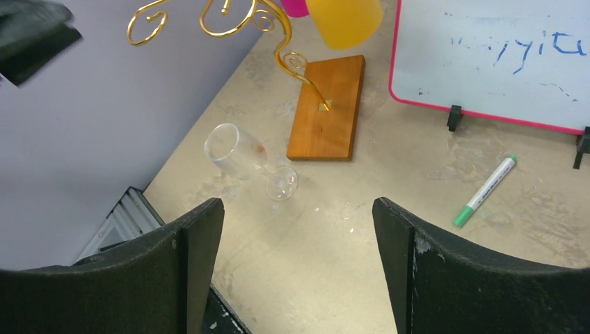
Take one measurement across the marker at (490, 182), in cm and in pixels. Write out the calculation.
Physical size ≈ 12.5 cm
Endpoints: (455, 225), (514, 156)
Apparent size = √((514 - 455)² + (225 - 156)²) = 91 px
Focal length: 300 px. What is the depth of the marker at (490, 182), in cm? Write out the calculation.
Depth = focal length × physical size / apparent size = 300 × 12.5 / 91 = 41.2 cm
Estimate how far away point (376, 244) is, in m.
0.454
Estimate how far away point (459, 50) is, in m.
0.407
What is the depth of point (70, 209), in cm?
67.4
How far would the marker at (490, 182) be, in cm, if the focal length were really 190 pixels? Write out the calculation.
Depth = focal length × physical size / apparent size = 190 × 12.5 / 91 = 26.1 cm
